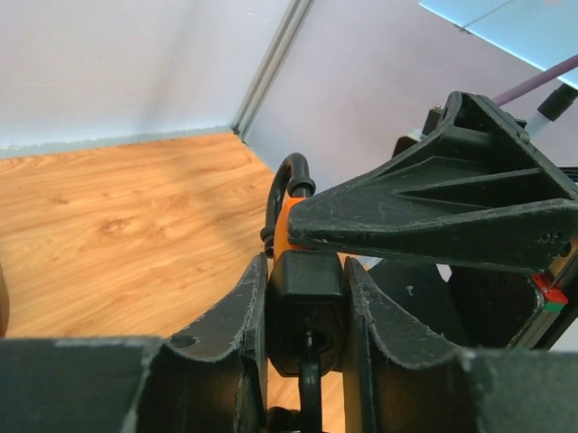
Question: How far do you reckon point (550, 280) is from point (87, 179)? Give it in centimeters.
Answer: 58.0

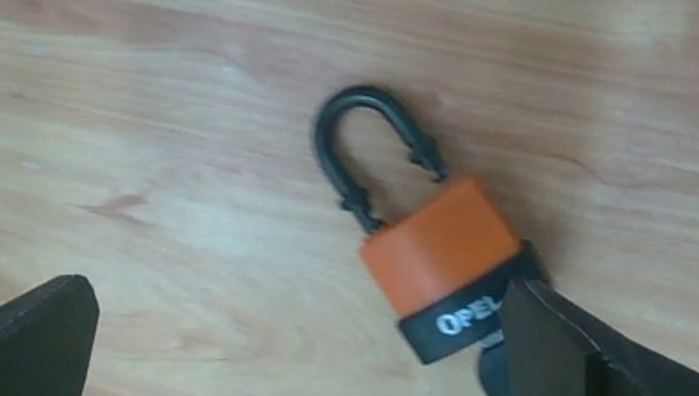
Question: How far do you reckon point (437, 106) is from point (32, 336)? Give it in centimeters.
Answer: 14.8

